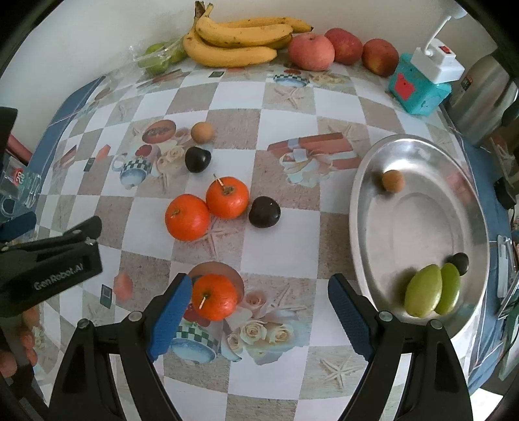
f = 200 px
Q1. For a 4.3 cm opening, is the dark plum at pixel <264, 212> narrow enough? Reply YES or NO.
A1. YES

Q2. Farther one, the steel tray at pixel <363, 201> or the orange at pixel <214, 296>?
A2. I think the steel tray.

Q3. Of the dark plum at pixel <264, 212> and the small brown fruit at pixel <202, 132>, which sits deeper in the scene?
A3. The small brown fruit is the more distant one.

